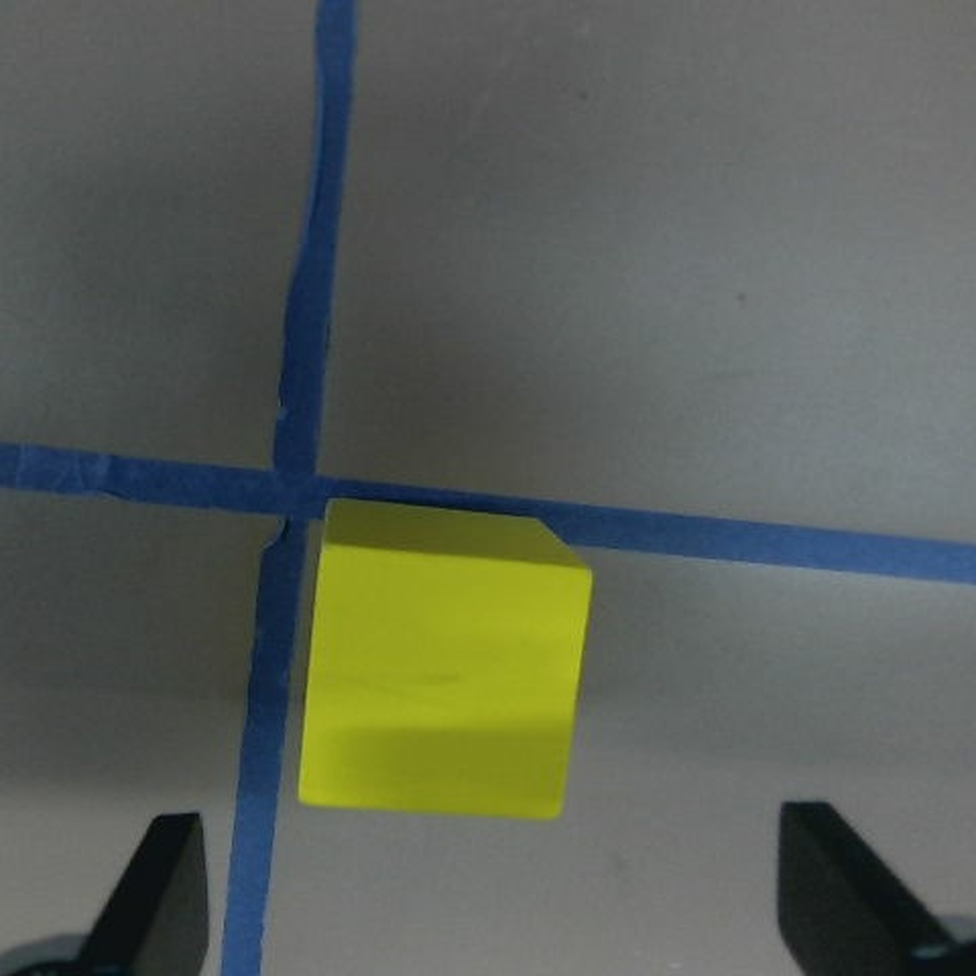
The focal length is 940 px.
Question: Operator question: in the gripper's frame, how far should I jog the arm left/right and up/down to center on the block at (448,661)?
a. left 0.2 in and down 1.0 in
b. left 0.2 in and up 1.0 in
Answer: b

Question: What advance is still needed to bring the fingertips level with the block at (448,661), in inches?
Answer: 0.6 in

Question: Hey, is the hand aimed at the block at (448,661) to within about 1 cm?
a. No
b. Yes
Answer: a

